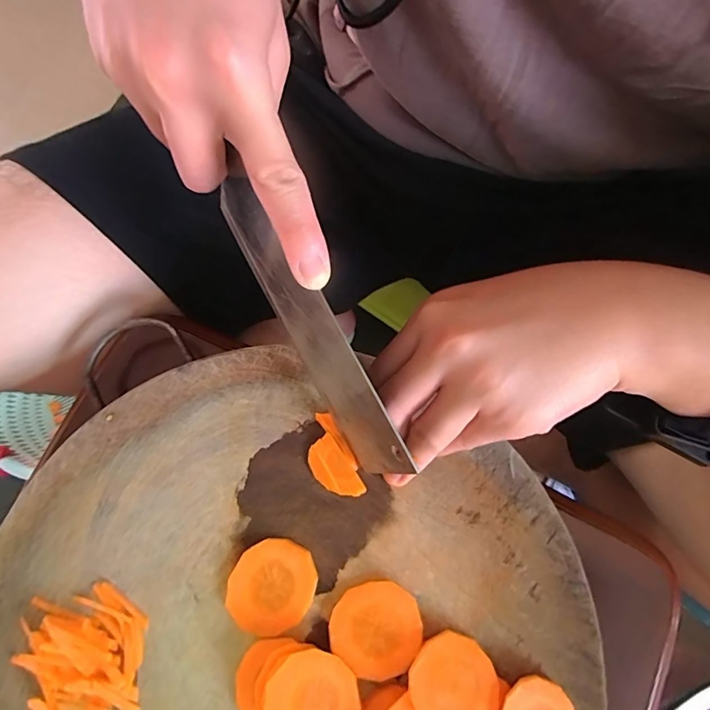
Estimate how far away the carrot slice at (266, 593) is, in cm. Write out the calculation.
Edge pixels: (271, 538), (271, 636)
Real size ~ 5.5 cm
Apparent size = 636 - 538 = 98 px
Focal length ~ 430 px
Distance from the camera = focal length * real size / apparent size = 430 * 5.5 / 98 = 24.1 cm
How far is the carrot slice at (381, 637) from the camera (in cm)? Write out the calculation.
Edge pixels: (376, 580), (377, 682)
Real size ~ 5.5 cm
Apparent size = sqrt((377 - 376)**2 + (682 - 580)**2) = 102 px
Distance from the camera = focal length * real size / apparent size = 430 * 5.5 / 102 = 23.2 cm
